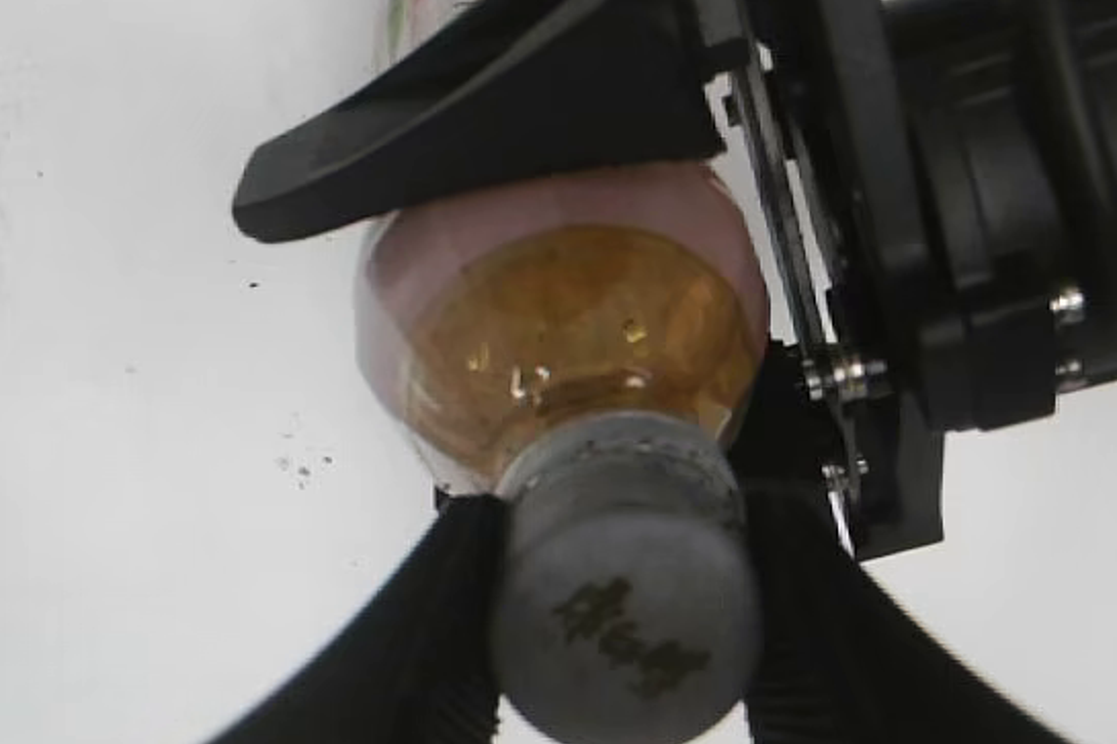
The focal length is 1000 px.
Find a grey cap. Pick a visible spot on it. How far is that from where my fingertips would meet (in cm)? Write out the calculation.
Where the fingertips would meet: pixel (628, 580), depth: about 12.1 cm
Grey cap: pixel (626, 613), depth: about 10.2 cm
Ahead = object depth - fingertip depth = 10.2 - 12.1 = -1.9 cm
Right of the fingertips: about 0.0 cm
Down from the fingertips: about -0.1 cm
Straight-line distance = sqrt(ahead^2 + right^2 + down^2) = sqrt((-1.9)^2 + 0.0^2 + (-0.1)^2) = 1.9 cm
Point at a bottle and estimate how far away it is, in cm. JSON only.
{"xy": [562, 326], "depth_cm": 12.7}
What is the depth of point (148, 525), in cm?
35.5
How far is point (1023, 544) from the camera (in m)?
0.440
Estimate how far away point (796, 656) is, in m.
0.097
